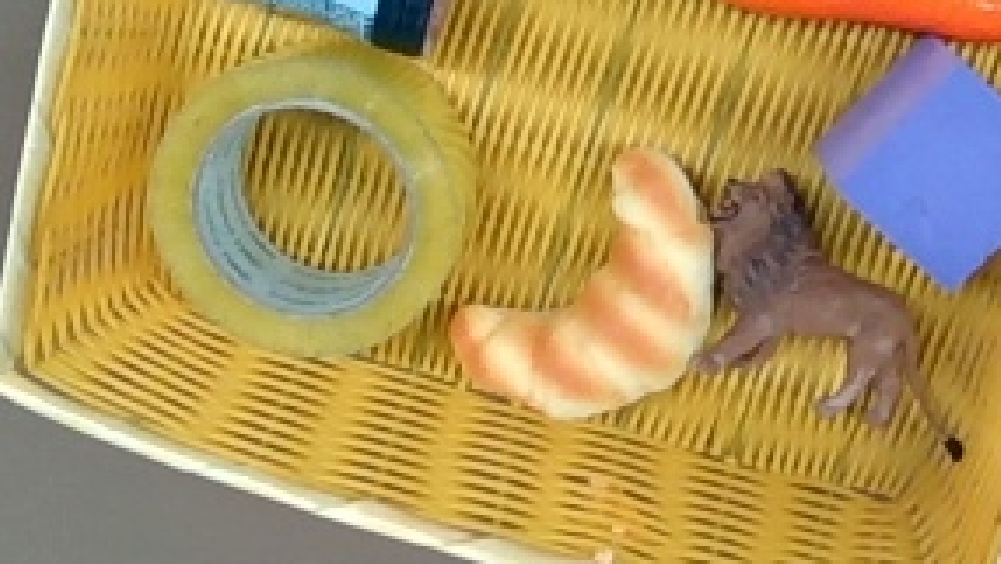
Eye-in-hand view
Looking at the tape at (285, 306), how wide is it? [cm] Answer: 11.5 cm
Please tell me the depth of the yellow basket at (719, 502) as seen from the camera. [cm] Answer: 53.6 cm
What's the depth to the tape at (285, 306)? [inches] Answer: 19.5 in
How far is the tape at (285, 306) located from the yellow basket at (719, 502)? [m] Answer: 0.184 m
